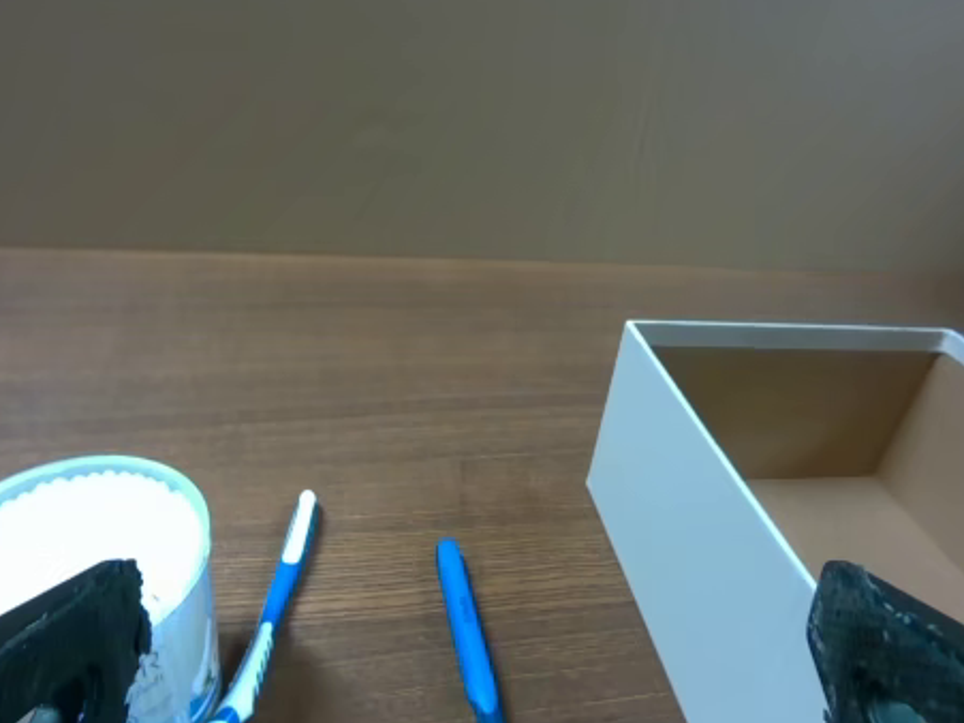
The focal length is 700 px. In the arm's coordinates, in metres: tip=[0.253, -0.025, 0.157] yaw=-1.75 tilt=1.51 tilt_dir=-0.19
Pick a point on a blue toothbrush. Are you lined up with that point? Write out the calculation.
Blue toothbrush: at (469, 640)
Spot straight below the gripper: below the image
Offset right in the image ≈ 0.013 m
Offset up in the image ≈ 0.113 m
Image right, in the arm's axes = (cos(yaw), sin(yaw)) = (cos(-1.75), sin(-1.75)) = (-0.178, -0.984)
Image up, in the arm's axes = (-sin(yaw), cos(yaw)) = (0.984, -0.178)
Move = offset right × image right + offset up × image up = 0.013 × (-0.178, -0.984) + 0.113 × (0.984, -0.178) = (0.109, -0.033) m
Target = tip + move = (0.253, -0.025) + (0.109, -0.033) = (0.362, -0.058) m
Length of the move = √(0.109² + (-0.033)²) = 0.114 m
Lined up (within 0.02 m)? 0.114 ≥ 0.02, so no
